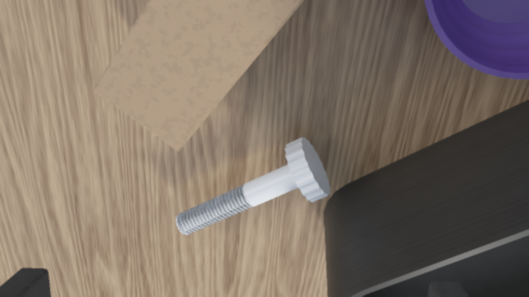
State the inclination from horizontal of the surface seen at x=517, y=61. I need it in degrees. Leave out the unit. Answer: 64
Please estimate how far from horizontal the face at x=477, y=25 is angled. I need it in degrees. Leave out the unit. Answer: 46
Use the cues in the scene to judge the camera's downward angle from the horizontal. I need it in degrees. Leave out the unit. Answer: 62
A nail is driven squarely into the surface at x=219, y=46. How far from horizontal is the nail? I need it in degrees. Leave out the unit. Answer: 90
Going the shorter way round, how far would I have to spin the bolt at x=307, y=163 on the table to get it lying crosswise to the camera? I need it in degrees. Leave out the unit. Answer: 30
